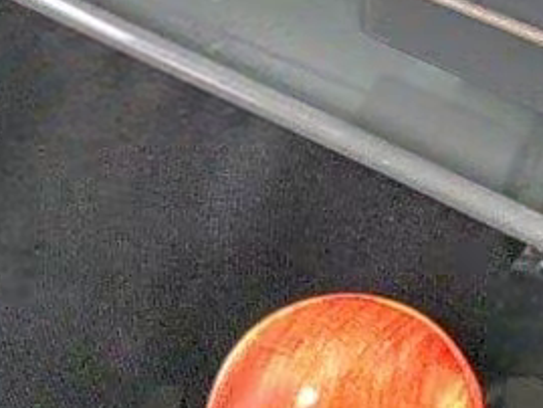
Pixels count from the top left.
Input: What distance is the spot at pixel <511, 334> from the camera at (cm)? No need to be exact.
Output: 20 cm.
Input: Taking depth into account, what's the distance between the spot at pixel <33, 91> and the spot at pixel <511, 334> (cm)? No need to be exact.
Output: 14 cm.
Input: i need the depth for the spot at pixel <33, 91>
(Unit: cm) No need to be exact.
Output: 22 cm.
Input: I want to know how far the spot at pixel <251, 192> is from the spot at pixel <523, 320>. (Unit: cm) No need to be exact.
Output: 8 cm.
